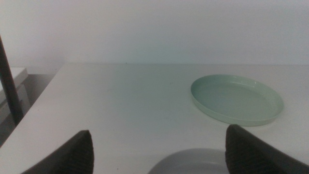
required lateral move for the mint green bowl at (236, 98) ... right
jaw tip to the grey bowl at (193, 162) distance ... 21.0 centimeters
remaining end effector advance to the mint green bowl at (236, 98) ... 33.3 centimeters
